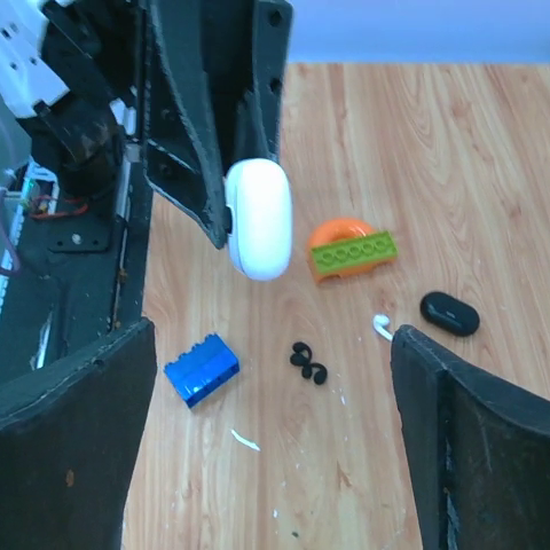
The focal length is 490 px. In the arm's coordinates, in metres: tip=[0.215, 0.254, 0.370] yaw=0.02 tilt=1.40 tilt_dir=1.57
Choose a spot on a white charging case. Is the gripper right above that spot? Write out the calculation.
White charging case: pixel (256, 186)
Where the gripper would land: (260, 482)
Error right in the picture ≈ -0.008 m
Error up in the picture ≈ 0.071 m
Picture right, in the arm's axes = (cos(yaw), sin(yaw)) = (cos(0.02), sin(0.02)) = (1.000, 0.020)
Picture up, in the arm's axes = (-sin(yaw), cos(yaw)) = (-0.020, 1.000)
Move = error right × picture right + error up × picture up = -0.008 × (1.000, 0.020) + 0.071 × (-0.020, 1.000) = (-0.009, 0.071) m
Target = tip + move = (0.215, 0.254) + (-0.009, 0.071) = (0.206, 0.325) m
Length of the move = √((-0.009)² + 0.071²) = 0.072 m
Lined up (within 0.02 m)? 0.072 ≥ 0.02, so no
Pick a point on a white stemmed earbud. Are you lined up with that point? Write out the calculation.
White stemmed earbud: pixel (380, 321)
Where the gripper would land: (260, 482)
Error right in the picture ≈ 0.127 m
Error up in the picture ≈ 0.166 m
Picture right, in the arm's axes = (cos(yaw), sin(yaw)) = (cos(0.02), sin(0.02)) = (1.000, 0.020)
Picture up, in the arm's axes = (-sin(yaw), cos(yaw)) = (-0.020, 1.000)
Move = error right × picture right + error up × picture up = 0.127 × (1.000, 0.020) + 0.166 × (-0.020, 1.000) = (0.124, 0.169) m
Target = tip + move = (0.215, 0.254) + (0.124, 0.169) = (0.339, 0.423) m
Length of the move = √(0.124² + 0.169²) = 0.210 m
Lined up (within 0.02 m)? 0.210 ≥ 0.02, so no
